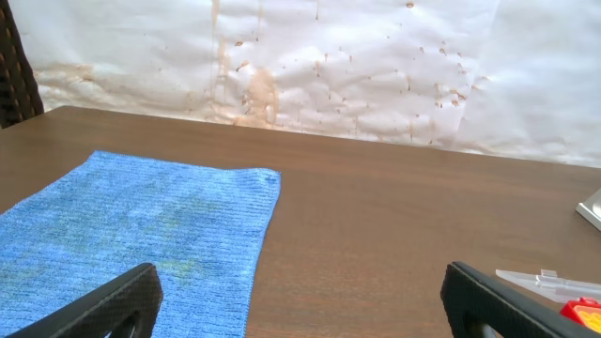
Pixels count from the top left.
Q1. Find the real distance, not the image one, between the surface at [53, 98] and the surface at [490, 263]. Round it. Tell me briefly.
A1. Roughly 33 in in a straight line.

Q2. Give an estimate of the distance between the surface at [73, 311] and the surface at [108, 150]. Round it. Tell me briefly.
A2. 19 in or so.

Q3. How far does the camera sit from the surface at [53, 98]? Round it. Answer in a sentence.
A3. I'd say 25 in.

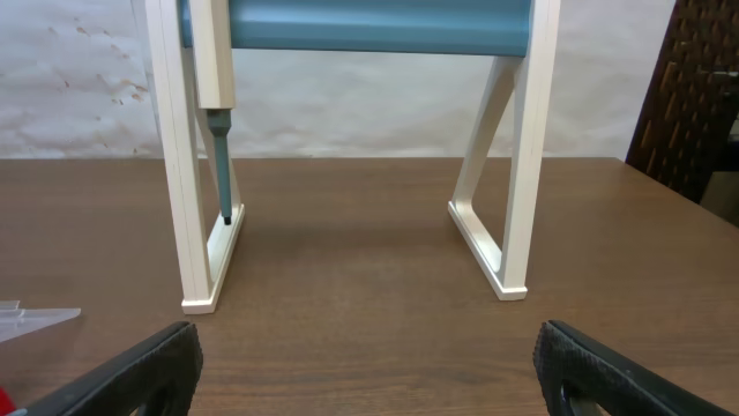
Q4. Find the real distance, not the image one, between the surface at [66, 103] and the surface at [154, 309]. Round it. Tell me briefly.
A4. Roughly 16 in in a straight line.

Q5. Give an estimate of the distance between the surface at [148, 232] and the surface at [469, 299]. Round it. Tell me briefly.
A5. 14 in or so.

Q6. How far does the camera sit from the surface at [611, 179]? Round it. Answer in a sentence.
A6. I'd say 23 in.

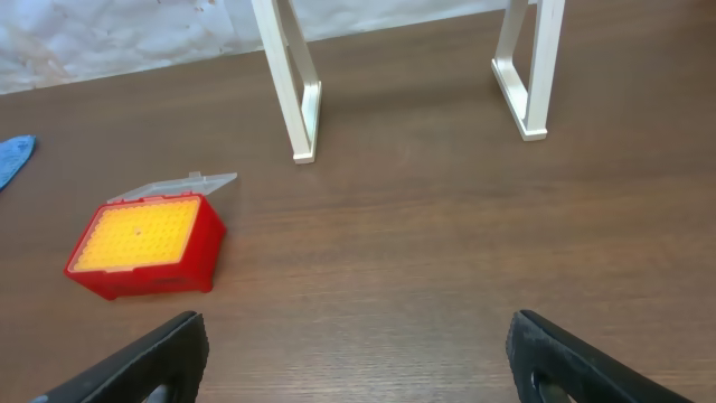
Q7. Find the real distance, not the image one, between the surface at [313, 314] and the surface at [529, 330]. Round it. Tell me briefly.
A7. Roughly 11 in in a straight line.

Q8. Give an estimate of the distance between the surface at [215, 120] and the surface at [208, 300]. Round it. Tell me briefly.
A8. 12 in or so.

Q9. How far does the camera sit from the surface at [313, 314]? Round it. Answer in a sentence.
A9. I'd say 13 in.

